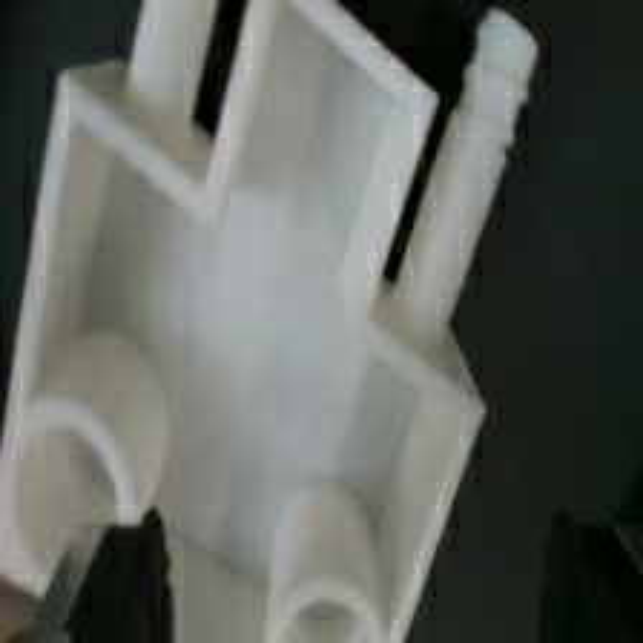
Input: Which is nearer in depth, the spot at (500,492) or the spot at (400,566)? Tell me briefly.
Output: The spot at (400,566) is nearer.
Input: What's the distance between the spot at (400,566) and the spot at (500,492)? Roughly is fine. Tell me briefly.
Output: My estimate is 4 centimetres.
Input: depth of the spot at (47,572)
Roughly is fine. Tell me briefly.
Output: Around 11 centimetres.
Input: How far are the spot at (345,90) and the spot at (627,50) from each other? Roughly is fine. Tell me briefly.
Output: 8 centimetres
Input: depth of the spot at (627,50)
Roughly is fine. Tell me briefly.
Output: Depth: 12 centimetres.
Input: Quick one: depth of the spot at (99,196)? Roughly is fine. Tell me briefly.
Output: Depth: 12 centimetres.
